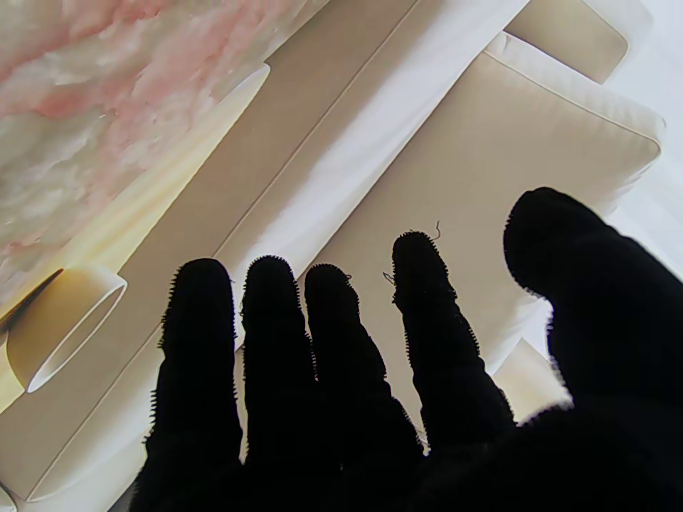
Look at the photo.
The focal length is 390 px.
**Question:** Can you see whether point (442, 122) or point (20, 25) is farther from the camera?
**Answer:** Point (442, 122).

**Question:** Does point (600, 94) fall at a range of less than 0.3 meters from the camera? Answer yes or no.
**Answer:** No.

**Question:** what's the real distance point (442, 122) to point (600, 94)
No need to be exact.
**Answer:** 0.17 meters.

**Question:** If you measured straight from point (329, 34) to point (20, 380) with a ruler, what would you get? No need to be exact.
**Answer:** 0.43 meters.

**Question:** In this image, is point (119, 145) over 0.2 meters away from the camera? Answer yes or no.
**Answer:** Yes.

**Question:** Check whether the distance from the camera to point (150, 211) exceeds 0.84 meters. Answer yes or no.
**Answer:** No.

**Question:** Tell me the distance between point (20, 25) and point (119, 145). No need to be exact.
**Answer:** 0.14 meters.

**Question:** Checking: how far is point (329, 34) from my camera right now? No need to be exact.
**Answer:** 0.39 meters.

